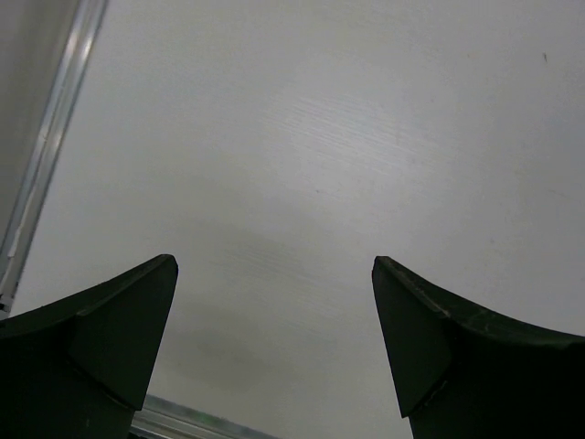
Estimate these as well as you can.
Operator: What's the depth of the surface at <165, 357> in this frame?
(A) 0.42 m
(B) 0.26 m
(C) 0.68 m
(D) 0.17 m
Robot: (A)
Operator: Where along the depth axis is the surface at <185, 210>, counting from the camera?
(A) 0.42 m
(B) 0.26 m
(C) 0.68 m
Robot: (A)
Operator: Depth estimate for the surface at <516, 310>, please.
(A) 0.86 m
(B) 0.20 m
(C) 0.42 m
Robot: (C)
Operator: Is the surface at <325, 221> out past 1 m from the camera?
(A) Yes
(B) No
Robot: (B)
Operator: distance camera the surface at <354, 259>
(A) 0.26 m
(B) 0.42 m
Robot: (B)
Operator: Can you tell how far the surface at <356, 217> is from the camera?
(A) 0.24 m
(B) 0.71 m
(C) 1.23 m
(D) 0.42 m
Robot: (D)
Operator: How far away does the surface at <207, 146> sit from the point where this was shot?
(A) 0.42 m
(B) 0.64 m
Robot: (A)
